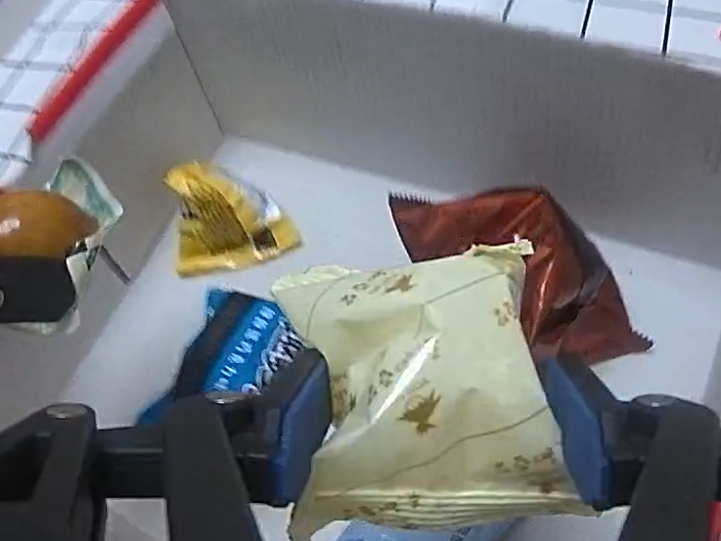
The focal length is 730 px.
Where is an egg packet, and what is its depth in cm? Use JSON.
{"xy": [444, 426], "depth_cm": 12.5}
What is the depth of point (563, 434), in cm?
11.9
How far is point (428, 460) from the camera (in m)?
0.126
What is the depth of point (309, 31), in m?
0.299
